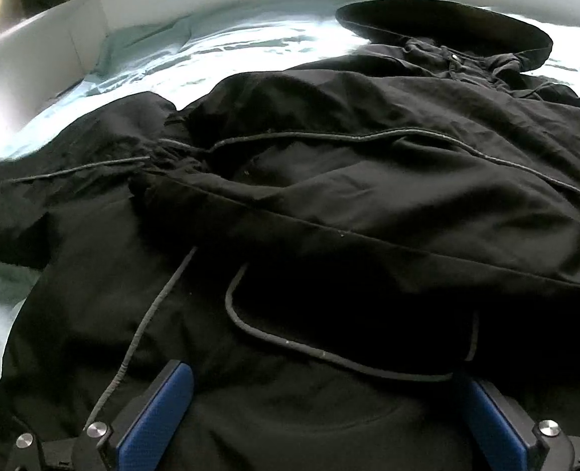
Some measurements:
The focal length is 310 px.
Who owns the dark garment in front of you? I can't tell who owns it from a photo.
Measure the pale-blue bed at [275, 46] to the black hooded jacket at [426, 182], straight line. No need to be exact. ~46 cm
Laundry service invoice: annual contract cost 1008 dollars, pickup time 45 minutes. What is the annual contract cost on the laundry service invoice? The annual contract costs 1008 dollars.
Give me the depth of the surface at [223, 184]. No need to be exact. ~14 cm
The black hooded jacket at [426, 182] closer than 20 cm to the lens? yes
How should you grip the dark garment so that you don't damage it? Gently pinch a fold of fabric
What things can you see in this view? Dark garment with light piping, pale shiny sheet, gripper fingers
